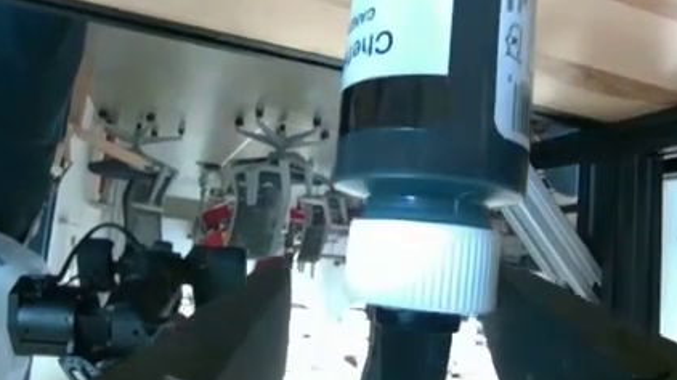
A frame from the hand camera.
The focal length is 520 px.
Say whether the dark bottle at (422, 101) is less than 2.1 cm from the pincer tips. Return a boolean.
false
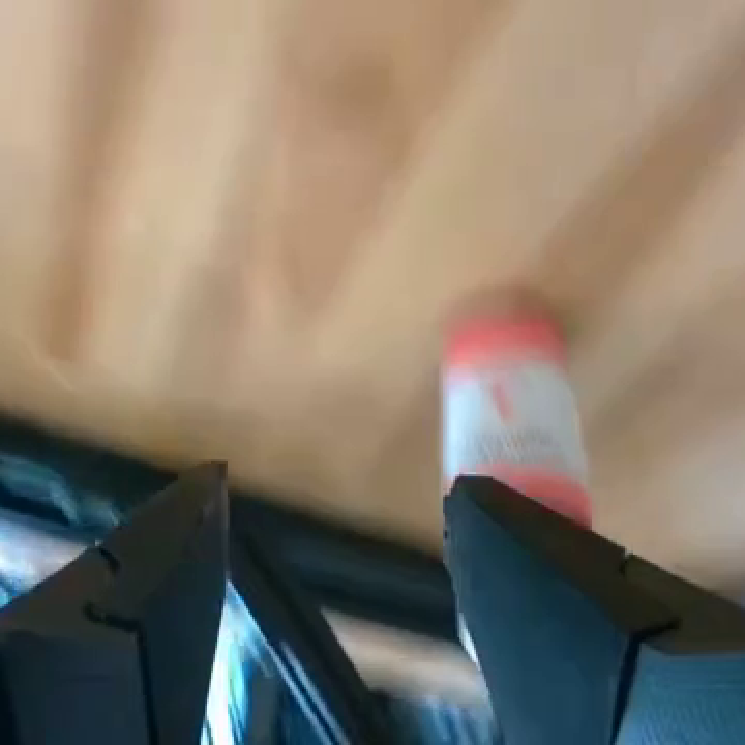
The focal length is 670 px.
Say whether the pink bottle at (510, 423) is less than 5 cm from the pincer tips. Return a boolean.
false
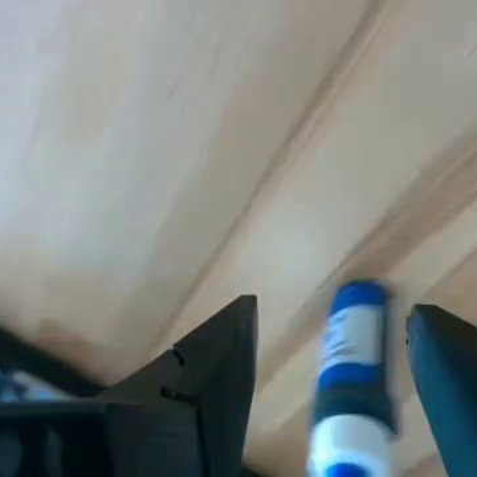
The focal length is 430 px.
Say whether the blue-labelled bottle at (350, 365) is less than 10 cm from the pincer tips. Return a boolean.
true
